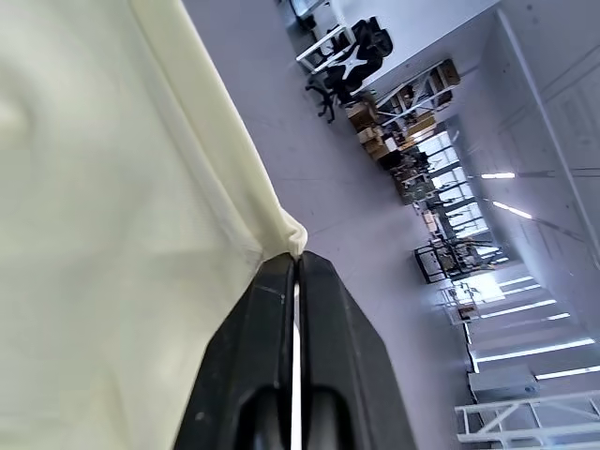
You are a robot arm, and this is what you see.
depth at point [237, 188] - 93 mm.
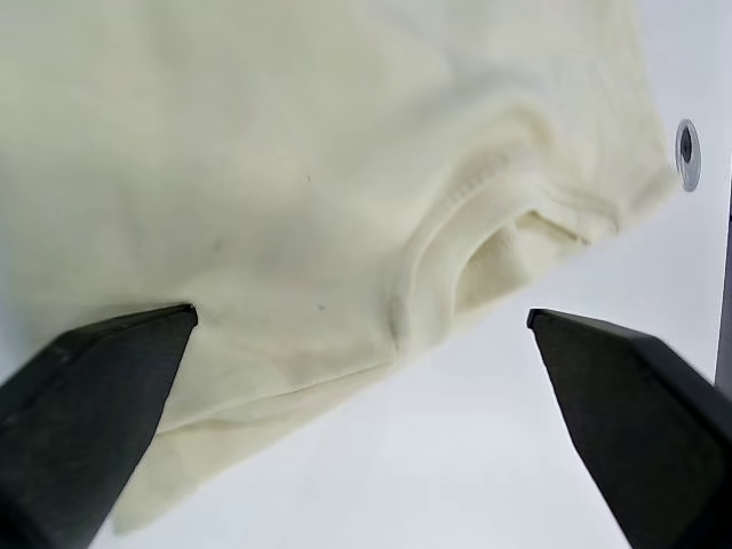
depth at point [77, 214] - 89 mm.
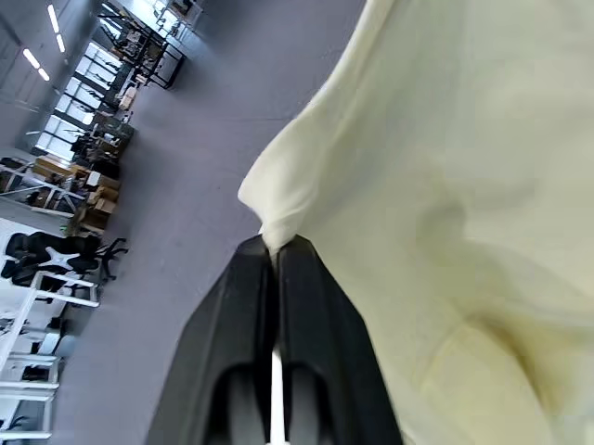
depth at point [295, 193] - 76 mm.
